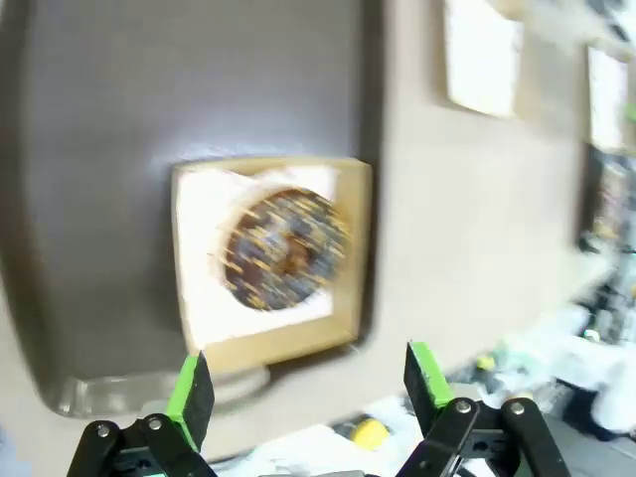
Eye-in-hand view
**Question:** How far off is the pale box at [482, 55] from whoever took this picture?
A. 19 in
B. 13 in
**Answer:** B

**Question:** How far off is the sprinkled donut at [285, 249] from whoever took this picture?
A. 4 in
B. 20 in
C. 9 in
**Answer:** C

**Question:** How far off is the surface at [346, 298] from whoever took this picture?
A. 11 in
B. 21 in
**Answer:** A

